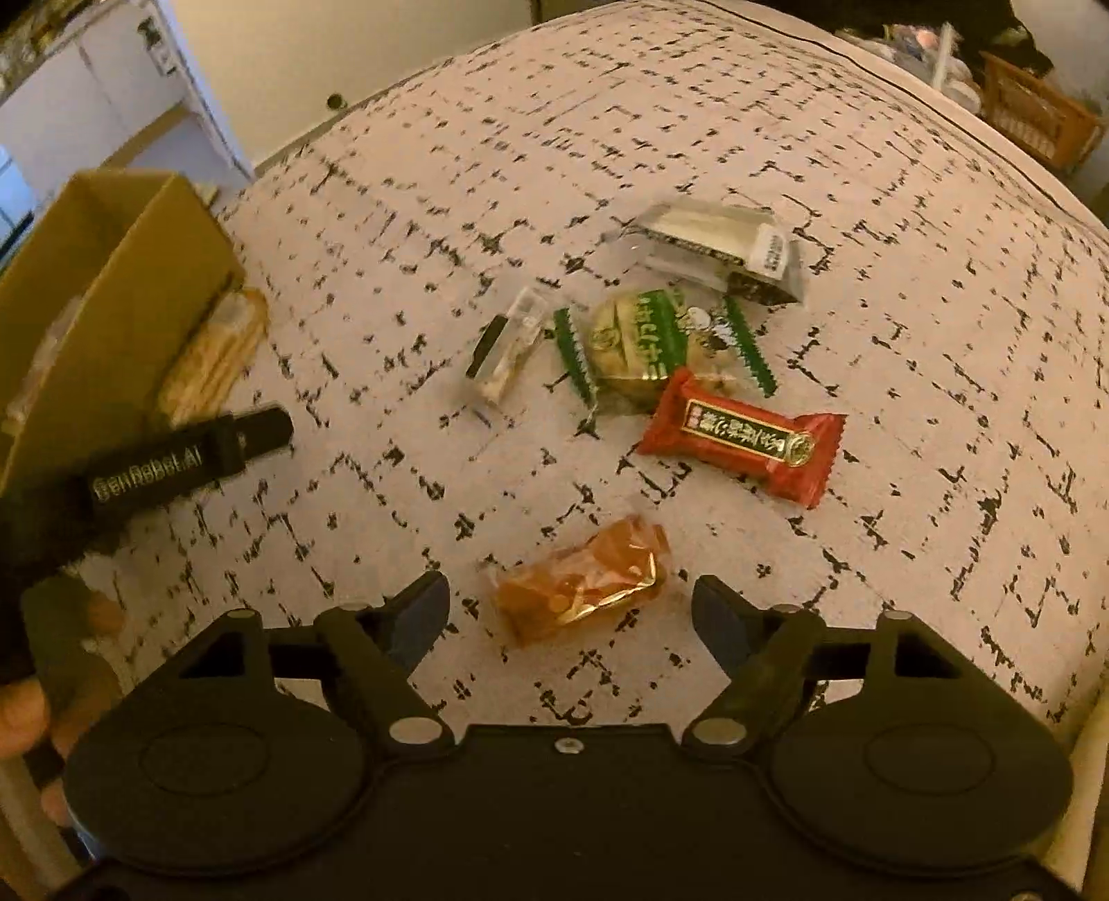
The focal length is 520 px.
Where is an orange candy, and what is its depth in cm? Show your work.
Location: (579, 586)
Edge pixels: (570, 546), (601, 611)
Span in pixels = √((601 − 570)² + (611 − 546)²) = 72 px
Physical span ≈ 2.2 cm
Distance = focal length × physical span / span in pixels = 520 × 2.2 / 72 = 15.9 cm
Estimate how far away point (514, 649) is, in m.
0.161
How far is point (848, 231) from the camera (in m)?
0.226
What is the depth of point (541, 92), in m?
0.298
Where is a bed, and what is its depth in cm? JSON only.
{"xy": [901, 207], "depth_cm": 23.0}
